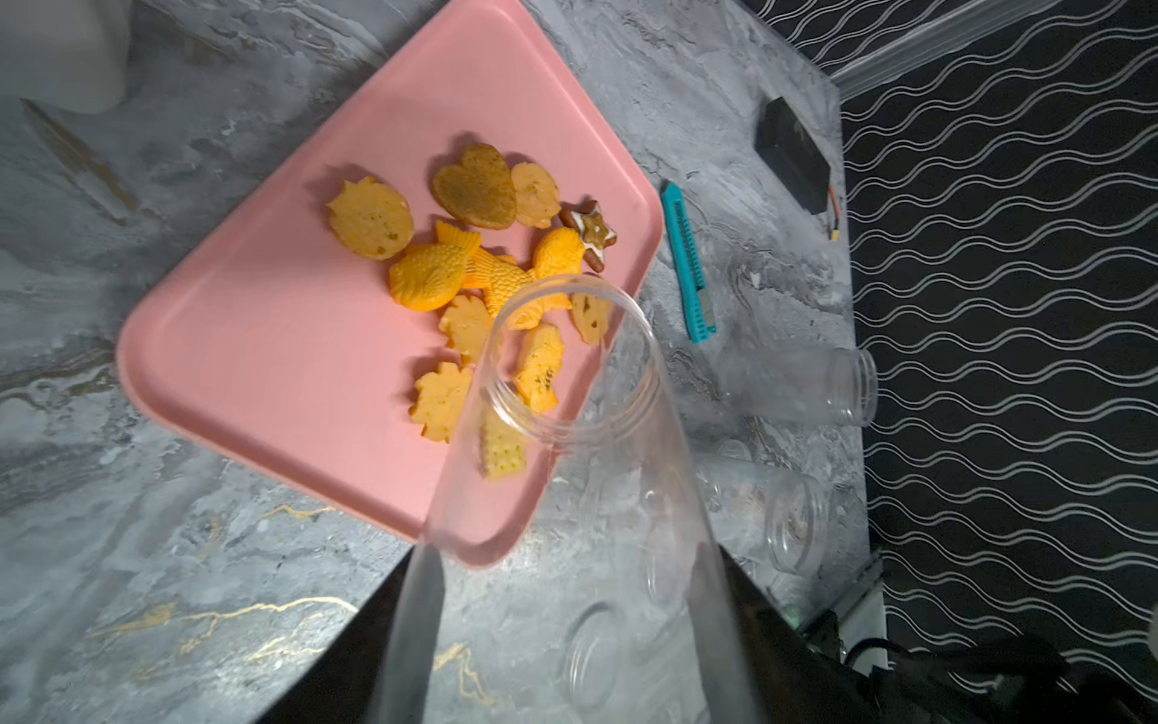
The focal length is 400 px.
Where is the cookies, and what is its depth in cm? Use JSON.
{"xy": [432, 276], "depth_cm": 22.5}
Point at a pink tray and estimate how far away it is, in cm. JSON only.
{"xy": [264, 326], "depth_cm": 19.5}
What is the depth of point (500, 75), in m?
0.282
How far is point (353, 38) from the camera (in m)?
0.228
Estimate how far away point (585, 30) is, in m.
0.335
